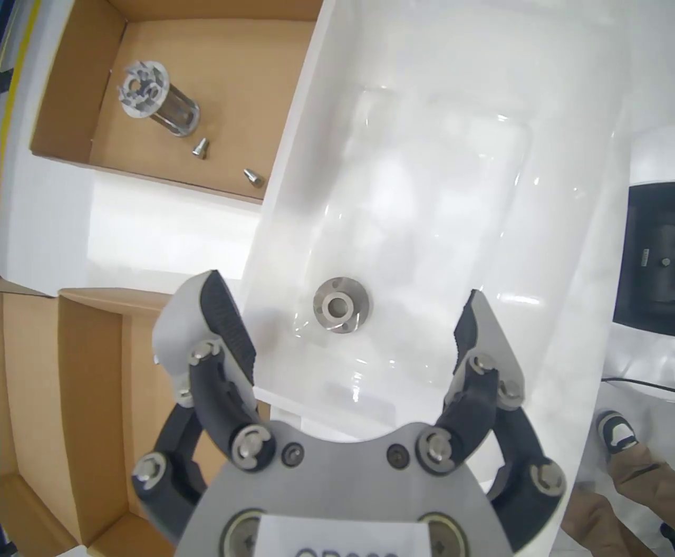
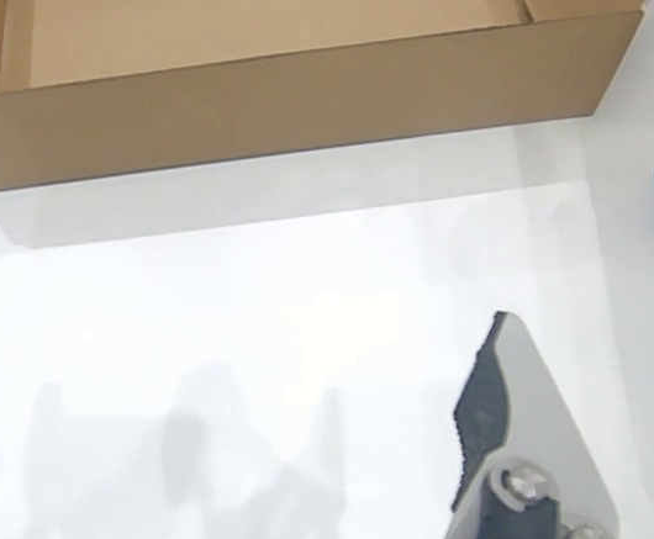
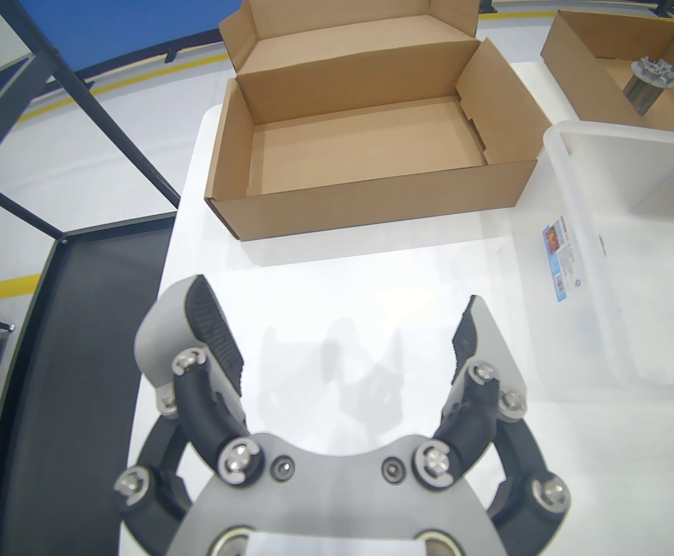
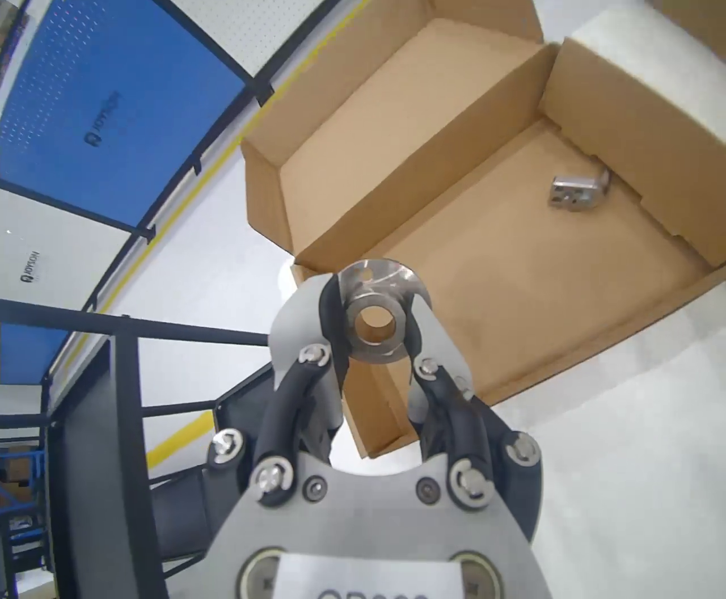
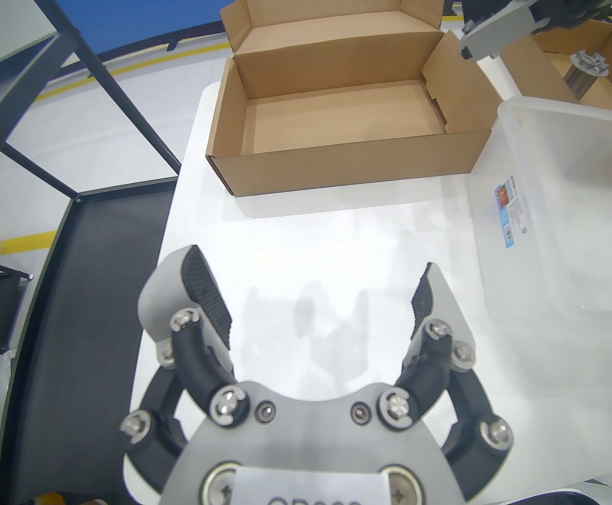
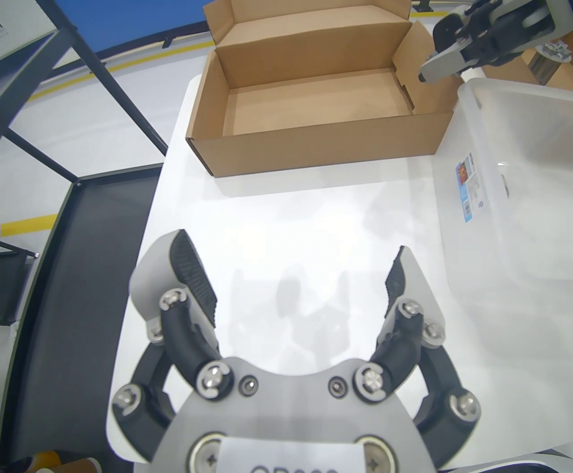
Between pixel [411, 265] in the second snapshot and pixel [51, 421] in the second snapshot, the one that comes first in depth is pixel [51, 421] in the second snapshot.
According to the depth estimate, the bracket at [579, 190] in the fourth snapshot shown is 21.9 centimetres from the camera.
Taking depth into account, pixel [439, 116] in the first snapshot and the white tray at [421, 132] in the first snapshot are 2.1 centimetres apart.
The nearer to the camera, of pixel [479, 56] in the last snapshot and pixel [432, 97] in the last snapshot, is pixel [479, 56] in the last snapshot.
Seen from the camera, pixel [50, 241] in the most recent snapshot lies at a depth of 49.9 centimetres.
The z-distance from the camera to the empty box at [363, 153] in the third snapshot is 32.9 centimetres.
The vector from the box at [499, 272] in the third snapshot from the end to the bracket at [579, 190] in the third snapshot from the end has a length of 9.3 centimetres.
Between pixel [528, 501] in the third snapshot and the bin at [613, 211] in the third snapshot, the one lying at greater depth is the bin at [613, 211] in the third snapshot.
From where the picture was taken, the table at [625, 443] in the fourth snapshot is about 18.1 centimetres away.
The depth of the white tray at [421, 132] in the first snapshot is 23.3 centimetres.
